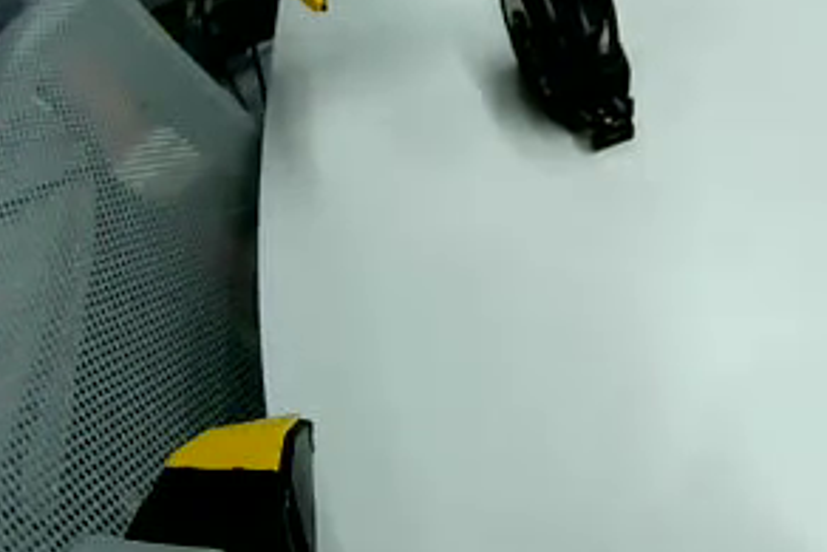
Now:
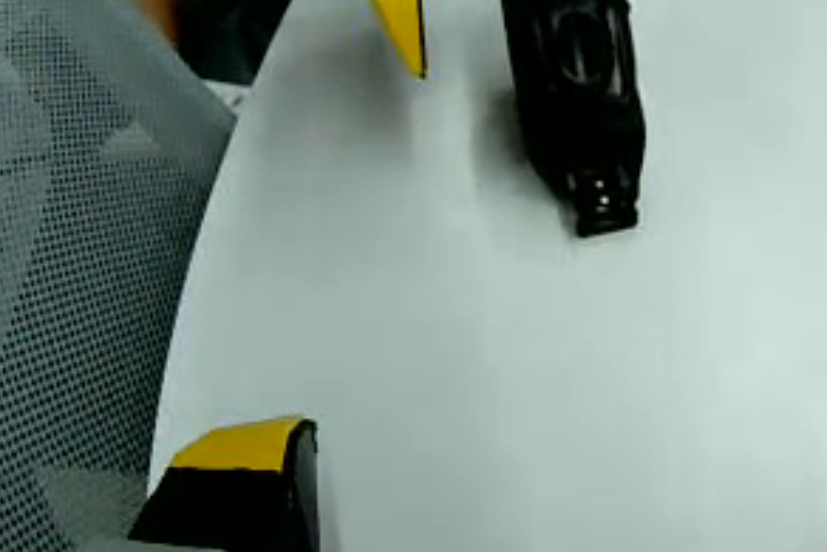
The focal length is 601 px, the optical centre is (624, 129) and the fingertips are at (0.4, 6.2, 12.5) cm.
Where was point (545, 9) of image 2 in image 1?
out of view
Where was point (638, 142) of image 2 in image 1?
[626, 78]
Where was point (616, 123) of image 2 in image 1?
[606, 68]
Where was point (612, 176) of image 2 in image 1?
[611, 105]
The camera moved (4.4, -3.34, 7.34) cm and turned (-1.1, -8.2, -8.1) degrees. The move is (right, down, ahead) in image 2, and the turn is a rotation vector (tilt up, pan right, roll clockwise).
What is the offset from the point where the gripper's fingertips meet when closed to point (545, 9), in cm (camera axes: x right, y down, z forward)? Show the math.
Match in image 1: out of view, so can't triangulate
Depth ≈ 21.9 cm
Right of the camera ≈ -3.0 cm
Down from the camera ≈ -4.5 cm
From the fingertips = (right, down, depth) − fingertips = (-3.0, -4.5, 21.9) − (0.4, 6.2, 12.5) = (-3.4, -10.7, 9.4) cm
Between the fingers? no
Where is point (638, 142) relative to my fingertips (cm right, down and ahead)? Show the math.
Match in image 1: (626, 78)
Lens distortion: small
With the camera's turn undone = (626, 78) rotated by (1.1, 8.2, 8.1) degrees = (721, 73)
Shift in x = 721 − 638 = 83 px
Pixels from centre = 721 − 624 = 97 px
Depth = (focal length × move right − pixels from centre × move ahead) / shift = (601 × 4.4 − 97 × 7.34) / 83 = (2644.4 − 711.98) / 83 = 1932.42 / 83 = 23.3 cm
Right of the camera = (x − centre x) × depth / focal length = (638 − 624) × 23.3 / 601 = 0.5 cm
Down from the camera = (y − centre y) × depth / focal length = (142 − 129) × 23.3 / 601 = 0.5 cm
From the fingertips = (right, down, depth) − fingertips = (0.5, 0.5, 23.3) − (0.4, 6.2, 12.5) = (0.1, -5.7, 10.8) cm
Between the fingers? no
